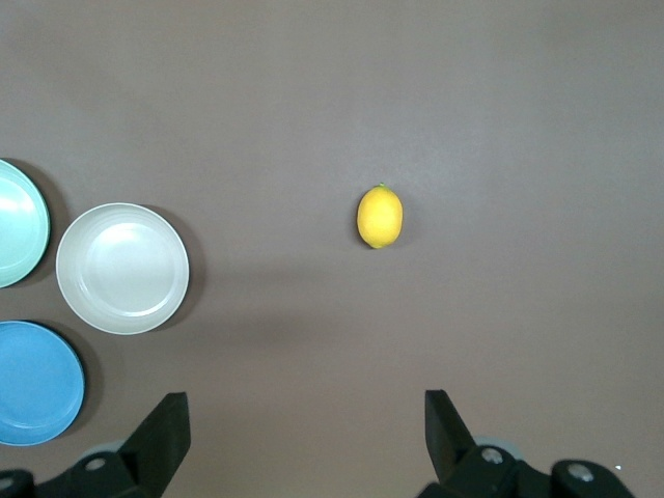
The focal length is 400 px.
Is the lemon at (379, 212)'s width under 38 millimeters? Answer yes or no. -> no
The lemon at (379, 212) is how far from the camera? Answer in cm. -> 55.5 centimeters
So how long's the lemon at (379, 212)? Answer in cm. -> 9.0 centimeters
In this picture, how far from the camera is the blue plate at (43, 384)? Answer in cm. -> 63.0 centimeters
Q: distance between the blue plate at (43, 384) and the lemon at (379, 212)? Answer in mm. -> 592 millimeters
